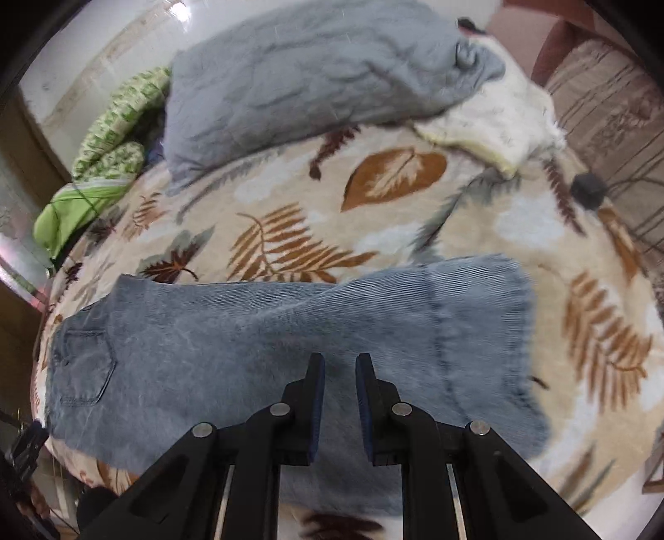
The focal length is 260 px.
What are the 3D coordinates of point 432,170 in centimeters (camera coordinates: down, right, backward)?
(-16.5, 12.9, -29.8)

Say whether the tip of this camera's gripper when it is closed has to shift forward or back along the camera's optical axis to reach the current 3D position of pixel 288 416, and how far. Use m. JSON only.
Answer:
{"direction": "back", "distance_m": 0.055}

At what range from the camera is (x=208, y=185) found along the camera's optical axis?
0.390 m

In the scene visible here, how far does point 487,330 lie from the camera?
0.157m

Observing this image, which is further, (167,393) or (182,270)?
(182,270)

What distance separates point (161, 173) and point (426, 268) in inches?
25.09

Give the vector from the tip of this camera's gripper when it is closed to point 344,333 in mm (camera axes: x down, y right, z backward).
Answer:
(-8, 5, -47)

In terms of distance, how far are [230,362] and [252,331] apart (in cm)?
3.4

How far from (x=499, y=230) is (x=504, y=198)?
0.061 m

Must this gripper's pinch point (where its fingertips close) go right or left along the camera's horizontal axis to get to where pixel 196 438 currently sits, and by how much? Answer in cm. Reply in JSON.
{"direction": "left", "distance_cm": 4.4}

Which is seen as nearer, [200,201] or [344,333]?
[344,333]

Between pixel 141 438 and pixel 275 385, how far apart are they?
0.164m

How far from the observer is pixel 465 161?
0.290 m

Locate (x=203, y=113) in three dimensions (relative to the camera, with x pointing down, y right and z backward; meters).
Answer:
(-0.321, -0.238, -0.327)

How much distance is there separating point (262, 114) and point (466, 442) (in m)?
0.456

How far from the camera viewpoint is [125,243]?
1.196 ft

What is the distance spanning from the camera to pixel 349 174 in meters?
0.317

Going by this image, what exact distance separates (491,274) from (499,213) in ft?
0.433

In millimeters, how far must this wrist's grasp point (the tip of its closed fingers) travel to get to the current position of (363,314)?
52

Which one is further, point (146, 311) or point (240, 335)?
point (146, 311)

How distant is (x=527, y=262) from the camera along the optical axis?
0.646ft

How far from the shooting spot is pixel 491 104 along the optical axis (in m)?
0.246

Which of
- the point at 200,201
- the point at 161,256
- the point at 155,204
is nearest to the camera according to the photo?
the point at 161,256

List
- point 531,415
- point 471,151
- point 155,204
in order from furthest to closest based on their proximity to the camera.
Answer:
point 155,204
point 471,151
point 531,415

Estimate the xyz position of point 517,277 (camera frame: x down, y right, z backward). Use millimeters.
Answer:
(-11, 132, -152)

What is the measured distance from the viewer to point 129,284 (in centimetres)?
24.3

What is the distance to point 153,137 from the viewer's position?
19.53 inches
